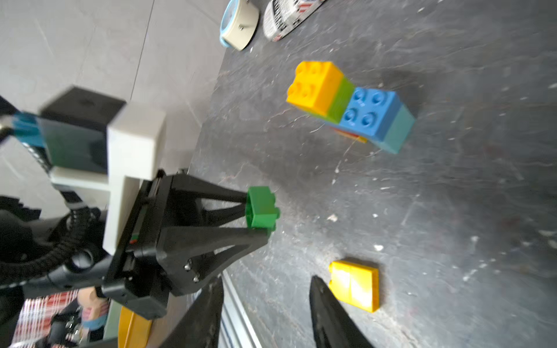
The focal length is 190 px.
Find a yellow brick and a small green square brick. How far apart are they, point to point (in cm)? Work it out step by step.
Yellow brick: at (314, 87), depth ≈ 14.7 cm
Small green square brick: at (262, 212), depth ≈ 16.1 cm
Gap across the image ≈ 9.8 cm
Depth gap = 16.1 − 14.7 = 1.4 cm
Straight-line distance = √(gap across the image² + depth gap²) = √(9.8² + 1.4²) = 9.9 cm
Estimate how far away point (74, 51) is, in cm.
43.7
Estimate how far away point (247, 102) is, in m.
0.405
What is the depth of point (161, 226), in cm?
14.6
